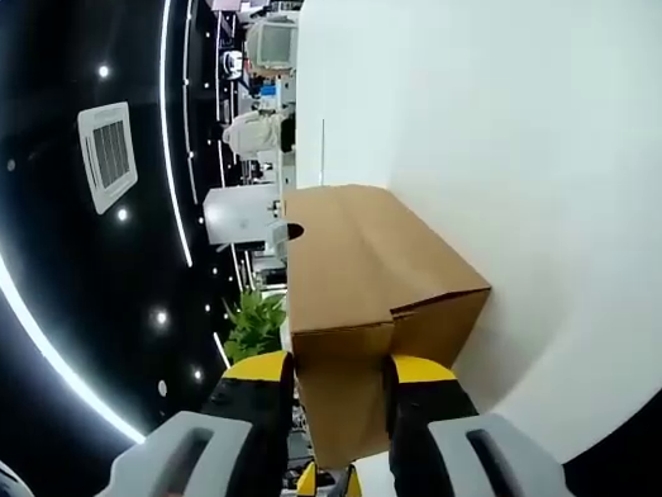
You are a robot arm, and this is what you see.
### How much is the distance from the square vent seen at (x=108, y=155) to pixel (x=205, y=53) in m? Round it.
4.9 metres

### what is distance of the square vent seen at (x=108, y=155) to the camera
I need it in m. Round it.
1.7 metres

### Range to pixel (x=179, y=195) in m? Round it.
4.3 metres

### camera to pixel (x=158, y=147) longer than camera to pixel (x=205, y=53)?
no

